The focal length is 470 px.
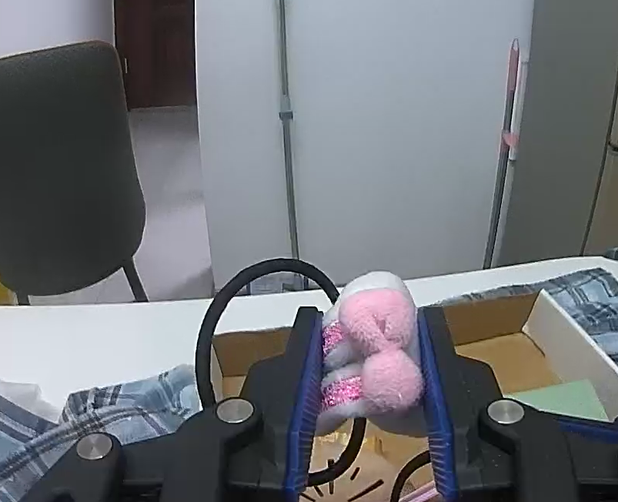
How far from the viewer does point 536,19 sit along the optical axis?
3.671 feet

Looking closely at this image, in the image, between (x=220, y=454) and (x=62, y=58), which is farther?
(x=62, y=58)

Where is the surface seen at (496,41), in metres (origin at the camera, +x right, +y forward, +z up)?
(0.531, 1.189, 0.601)

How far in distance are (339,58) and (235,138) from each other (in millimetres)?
372

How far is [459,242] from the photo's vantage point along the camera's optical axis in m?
1.53

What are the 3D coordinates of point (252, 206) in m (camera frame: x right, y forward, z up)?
(-0.172, 1.435, 0.132)

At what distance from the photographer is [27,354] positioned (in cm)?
32.9

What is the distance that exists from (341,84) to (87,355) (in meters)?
1.09

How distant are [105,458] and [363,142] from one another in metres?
1.33

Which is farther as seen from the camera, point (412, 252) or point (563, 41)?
point (412, 252)

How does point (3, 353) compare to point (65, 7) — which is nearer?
point (3, 353)

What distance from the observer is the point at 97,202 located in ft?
3.14

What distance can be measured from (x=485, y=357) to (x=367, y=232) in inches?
46.29

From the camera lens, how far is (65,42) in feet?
8.78

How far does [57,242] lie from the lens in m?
0.94

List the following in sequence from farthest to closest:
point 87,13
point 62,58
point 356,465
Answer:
point 87,13 → point 62,58 → point 356,465

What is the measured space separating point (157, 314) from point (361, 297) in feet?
1.02

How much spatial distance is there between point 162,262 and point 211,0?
114.3 cm

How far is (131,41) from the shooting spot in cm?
353.4

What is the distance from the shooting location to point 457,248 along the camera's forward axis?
1.54 meters

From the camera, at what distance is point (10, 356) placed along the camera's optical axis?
0.33 metres

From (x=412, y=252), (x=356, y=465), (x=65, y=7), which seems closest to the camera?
(x=356, y=465)

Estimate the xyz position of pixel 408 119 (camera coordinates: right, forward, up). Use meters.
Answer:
(0.284, 1.307, 0.378)
